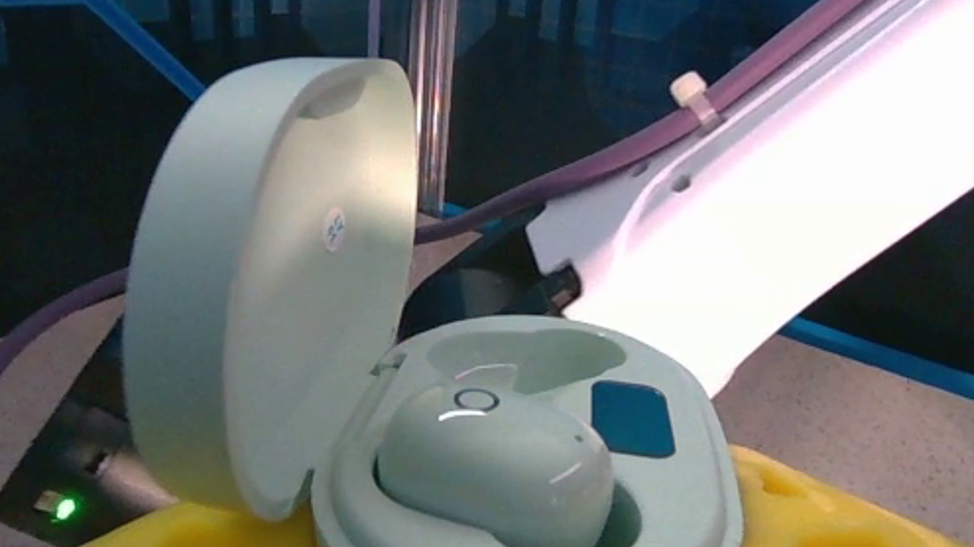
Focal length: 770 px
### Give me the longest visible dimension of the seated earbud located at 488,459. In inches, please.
0.8 in

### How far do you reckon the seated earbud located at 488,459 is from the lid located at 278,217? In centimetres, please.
3.0 cm

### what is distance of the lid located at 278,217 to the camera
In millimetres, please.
73 mm

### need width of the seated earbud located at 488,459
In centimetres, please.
1.2 cm

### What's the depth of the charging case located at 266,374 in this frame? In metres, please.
0.067 m

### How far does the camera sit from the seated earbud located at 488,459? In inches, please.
2.5 in

